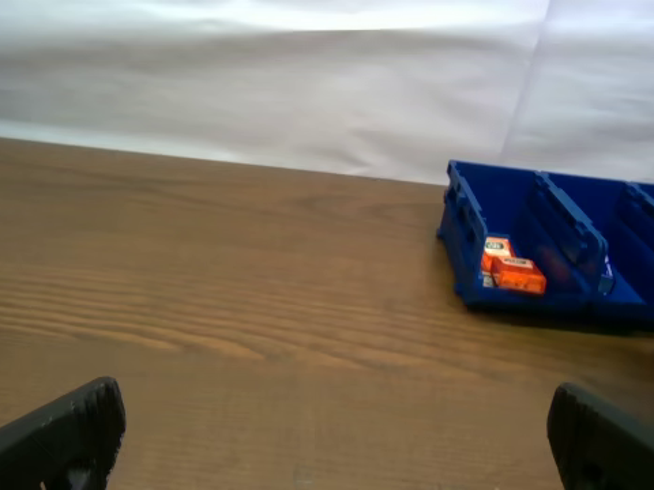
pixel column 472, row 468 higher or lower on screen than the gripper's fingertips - Lower.
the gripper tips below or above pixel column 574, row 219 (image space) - Below.
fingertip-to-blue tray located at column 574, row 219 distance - 36.4 centimetres.
